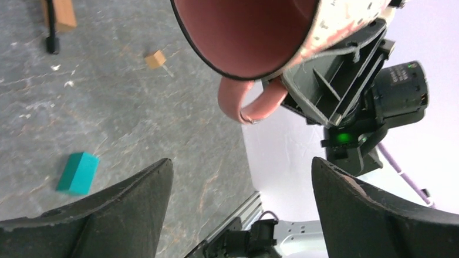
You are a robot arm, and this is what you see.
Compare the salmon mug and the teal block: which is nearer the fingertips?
The salmon mug.
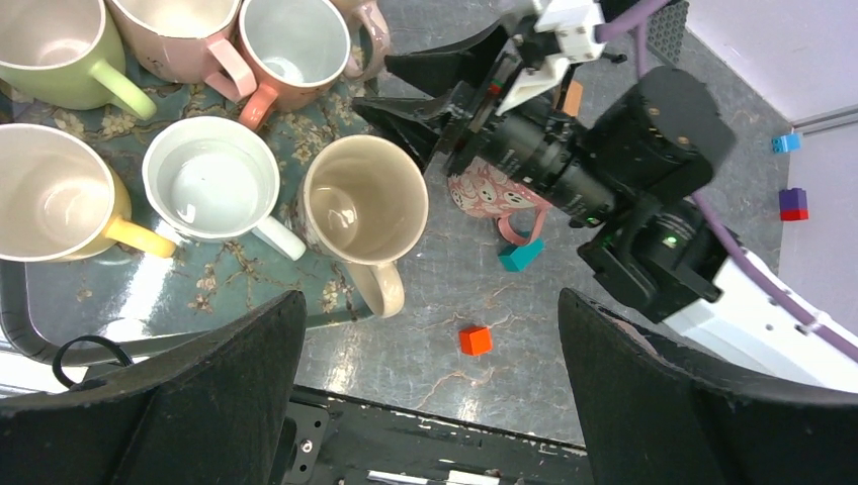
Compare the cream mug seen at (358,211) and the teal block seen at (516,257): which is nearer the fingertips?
The cream mug.
